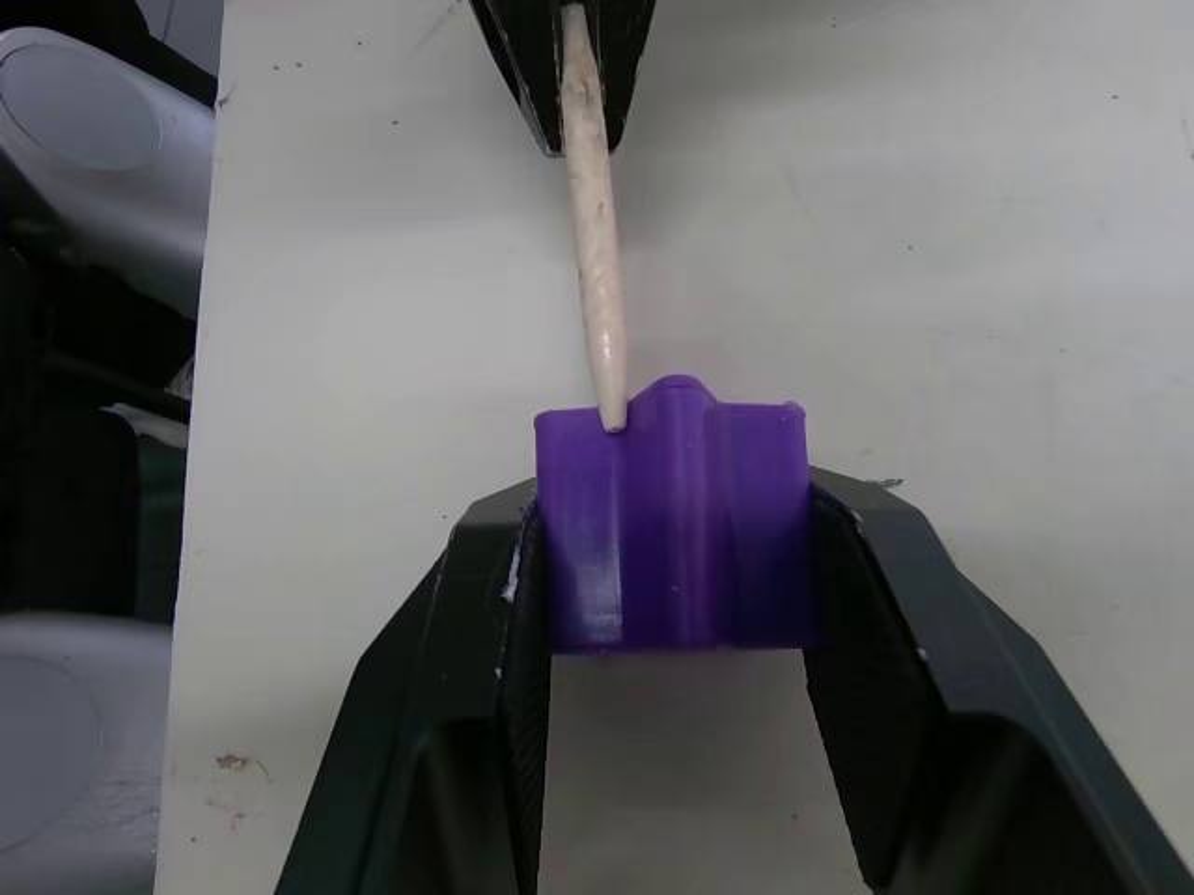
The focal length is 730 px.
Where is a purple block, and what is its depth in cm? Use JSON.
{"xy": [678, 513], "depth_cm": 7.8}
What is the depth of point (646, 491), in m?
0.081
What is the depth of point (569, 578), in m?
0.081
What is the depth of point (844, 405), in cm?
10.7
